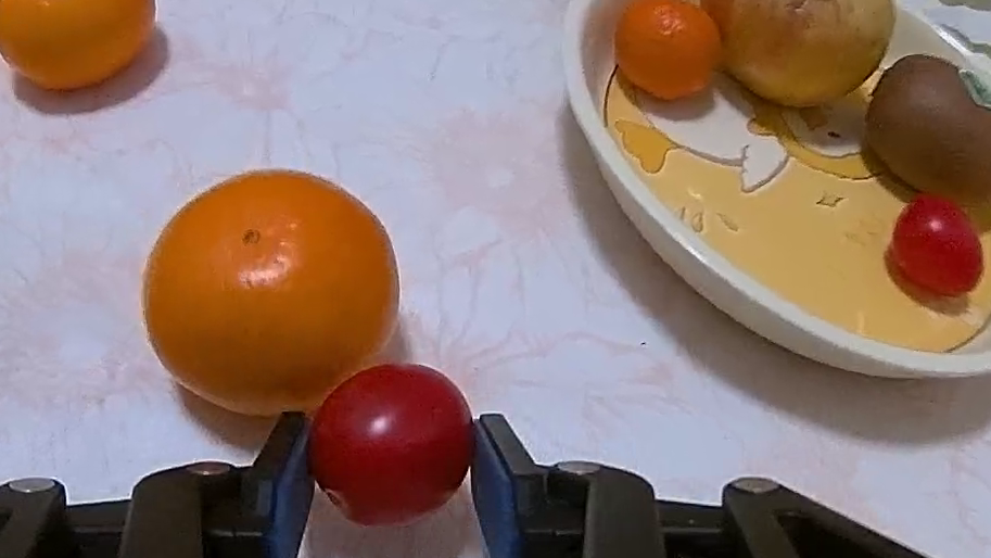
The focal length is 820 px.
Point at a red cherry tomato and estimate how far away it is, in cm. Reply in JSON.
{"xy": [392, 444], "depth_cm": 13.3}
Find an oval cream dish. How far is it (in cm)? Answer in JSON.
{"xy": [732, 276], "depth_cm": 18.7}
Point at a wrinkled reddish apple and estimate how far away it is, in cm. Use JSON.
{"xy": [797, 5], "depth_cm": 23.4}
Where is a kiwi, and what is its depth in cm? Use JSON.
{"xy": [939, 128], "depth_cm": 22.9}
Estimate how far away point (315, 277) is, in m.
0.172
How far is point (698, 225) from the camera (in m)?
0.237
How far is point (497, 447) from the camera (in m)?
0.122
